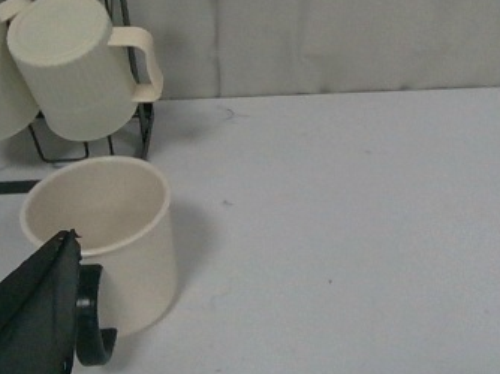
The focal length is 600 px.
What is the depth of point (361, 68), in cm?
63.6
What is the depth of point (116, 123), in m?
0.490
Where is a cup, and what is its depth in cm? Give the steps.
Position in the image: (111, 201)
Edge pixels: (63, 168), (172, 298)
Size in the image = sqrt((172 - 63)^2 + (298 - 168)^2) = 170 px
Actual size ≈ 11.7 cm
Depth = focal length * actual size / size in the image = 600 * 11.7 / 170 = 41.3 cm
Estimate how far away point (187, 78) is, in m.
0.635
